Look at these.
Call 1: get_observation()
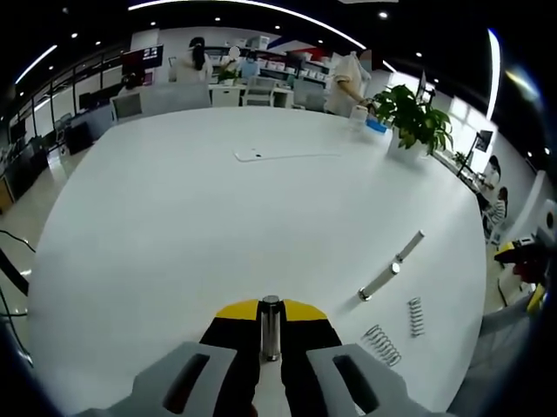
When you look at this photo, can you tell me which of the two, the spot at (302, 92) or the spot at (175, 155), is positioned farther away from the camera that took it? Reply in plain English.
It would be the spot at (302, 92).
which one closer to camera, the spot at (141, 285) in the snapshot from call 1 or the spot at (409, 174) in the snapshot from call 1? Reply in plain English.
Closer: the spot at (141, 285) in the snapshot from call 1
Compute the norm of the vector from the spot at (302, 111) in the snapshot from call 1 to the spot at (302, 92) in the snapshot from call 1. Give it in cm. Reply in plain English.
It's about 135.0 cm.
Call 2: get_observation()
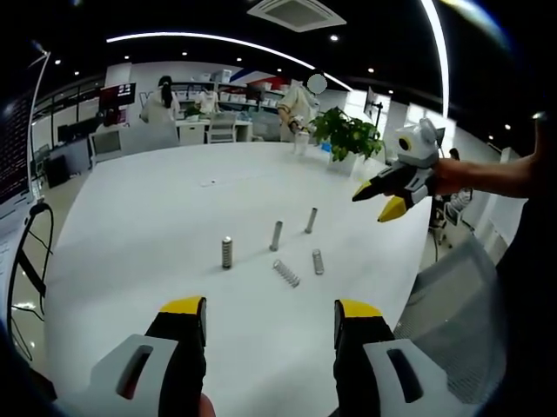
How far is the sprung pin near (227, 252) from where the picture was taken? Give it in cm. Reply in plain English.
It's 25.8 cm away.
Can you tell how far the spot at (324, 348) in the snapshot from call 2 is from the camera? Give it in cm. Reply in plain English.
It's about 18.4 cm away.
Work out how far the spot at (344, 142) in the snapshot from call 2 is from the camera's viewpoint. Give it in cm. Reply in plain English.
The camera is 77.7 cm from the spot at (344, 142) in the snapshot from call 2.
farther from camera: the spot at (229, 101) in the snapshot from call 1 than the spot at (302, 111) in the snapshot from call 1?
yep
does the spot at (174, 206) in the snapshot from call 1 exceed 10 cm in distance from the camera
yep
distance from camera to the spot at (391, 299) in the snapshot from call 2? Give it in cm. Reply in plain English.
That's 25.9 cm.
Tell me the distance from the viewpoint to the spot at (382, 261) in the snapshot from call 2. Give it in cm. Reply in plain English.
34.8 cm, roughly.
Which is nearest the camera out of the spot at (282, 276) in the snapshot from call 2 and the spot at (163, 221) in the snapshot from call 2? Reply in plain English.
The spot at (282, 276) in the snapshot from call 2 is nearer.
